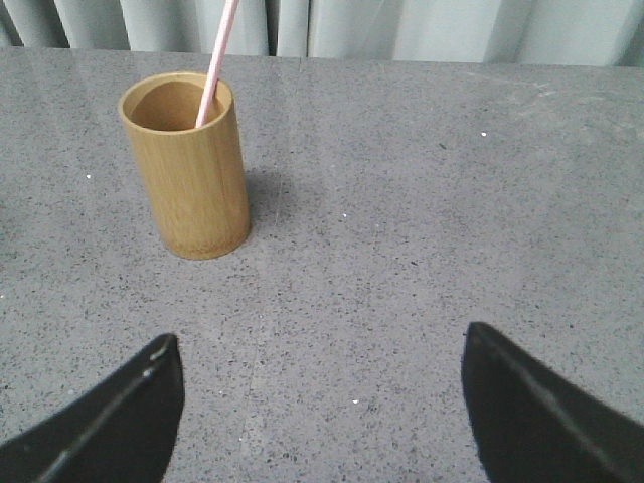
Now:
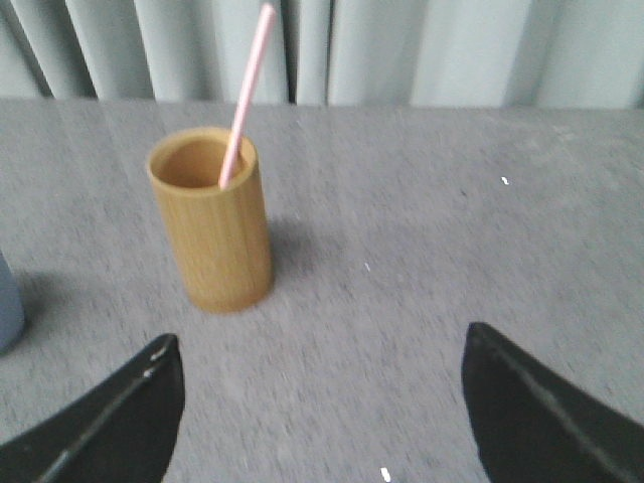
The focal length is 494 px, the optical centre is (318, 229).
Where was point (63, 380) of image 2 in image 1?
[37, 320]
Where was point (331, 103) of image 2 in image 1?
[312, 55]
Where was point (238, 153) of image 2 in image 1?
[214, 96]
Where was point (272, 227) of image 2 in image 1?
[250, 178]
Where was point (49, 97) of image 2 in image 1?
[20, 46]
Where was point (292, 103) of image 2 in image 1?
[272, 55]
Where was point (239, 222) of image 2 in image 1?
[214, 161]
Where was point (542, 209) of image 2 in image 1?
[519, 162]
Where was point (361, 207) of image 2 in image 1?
[340, 158]
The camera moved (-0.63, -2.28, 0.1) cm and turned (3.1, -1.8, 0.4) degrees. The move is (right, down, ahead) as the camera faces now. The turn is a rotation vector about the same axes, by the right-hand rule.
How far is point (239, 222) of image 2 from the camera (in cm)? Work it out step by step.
In image 1: (214, 161)
Lens distortion: small
Without the rotation = (214, 161) rotated by (-3.1, 1.8, -0.4) degrees = (230, 189)
Parallax in y = 189 - 222 = -33 px
Pixels from centre = 189 - 229 = -40 px
Depth = (focal length * move down - pixels from centre * move ahead) / parallax = (494 * (-2.28) - (-40) * 0.1) / (-33) = (-1126.32 - (-4)) / (-33) = -1122.32 / (-33) = 34.0 cm
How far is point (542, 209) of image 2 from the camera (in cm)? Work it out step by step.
In image 1: (519, 162)
Lens distortion: small
Without the rotation = (519, 162) rotated by (-3.1, 1.8, -0.4) degrees = (536, 187)
Parallax in y = 187 - 209 = -22 px
Pixels from centre = 187 - 229 = -42 px
Depth = (focal length * move down - pixels from centre * move ahead) / parallax = (494 * (-2.28) - (-42) * 0.1) / (-22) = (-1126.32 - (-4.2)) / (-22) = -1122.12 / (-22) = 51.0 cm
